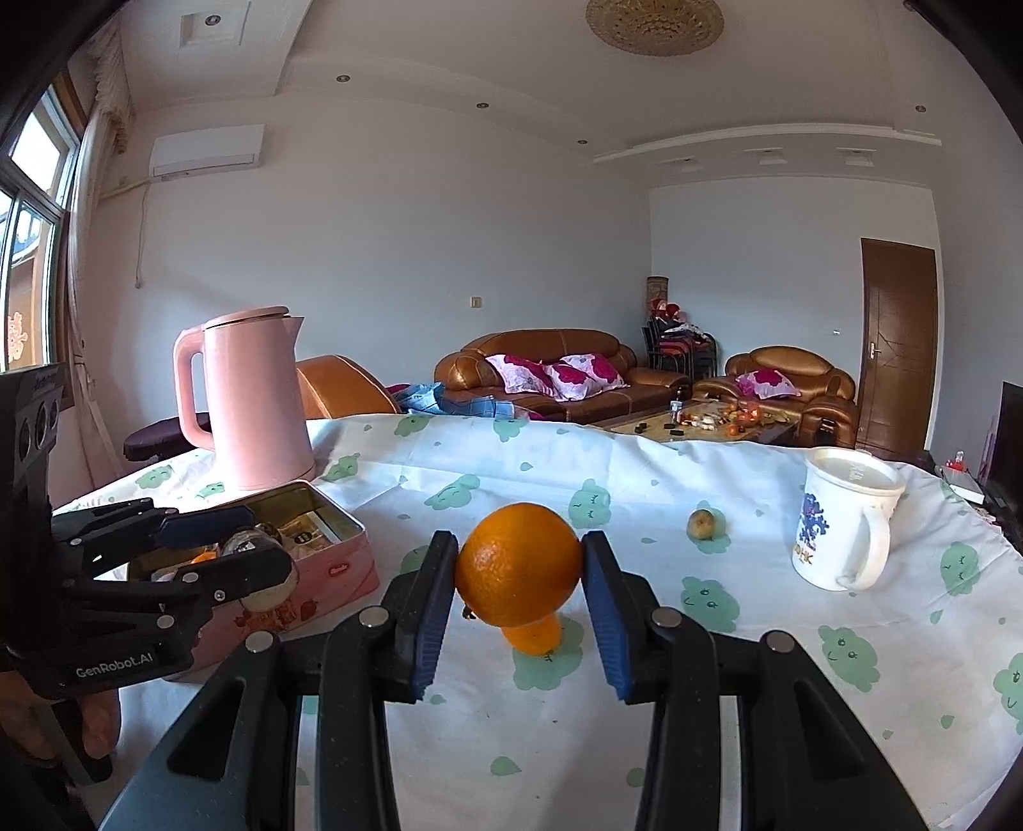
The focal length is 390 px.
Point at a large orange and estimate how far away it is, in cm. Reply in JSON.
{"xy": [518, 573], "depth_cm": 10.4}
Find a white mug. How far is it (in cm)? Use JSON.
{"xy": [844, 528], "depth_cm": 20.9}
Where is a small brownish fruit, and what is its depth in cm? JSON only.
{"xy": [702, 525], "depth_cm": 32.0}
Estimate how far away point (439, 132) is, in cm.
239.8
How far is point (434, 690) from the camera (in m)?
0.182
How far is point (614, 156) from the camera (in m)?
3.262
